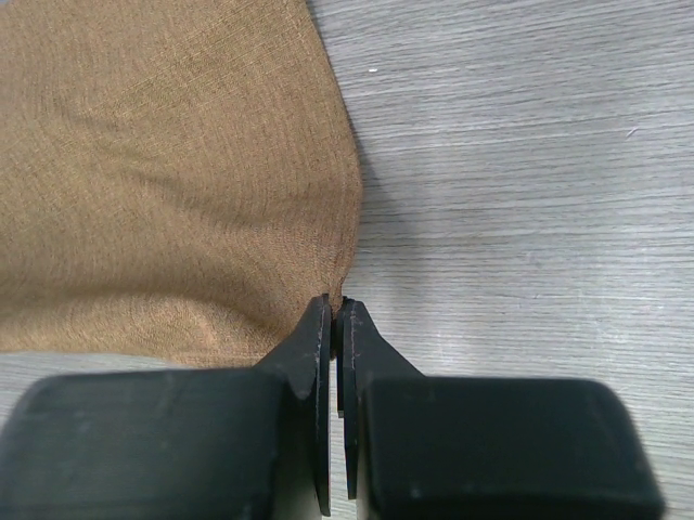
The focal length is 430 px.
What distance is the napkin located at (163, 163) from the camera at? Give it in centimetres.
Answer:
25.7
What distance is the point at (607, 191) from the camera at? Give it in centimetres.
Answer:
19.3
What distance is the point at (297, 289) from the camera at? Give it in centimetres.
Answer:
23.3
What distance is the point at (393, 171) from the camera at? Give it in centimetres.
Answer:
22.2
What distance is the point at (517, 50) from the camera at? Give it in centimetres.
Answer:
19.7
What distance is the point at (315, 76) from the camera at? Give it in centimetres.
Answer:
22.5
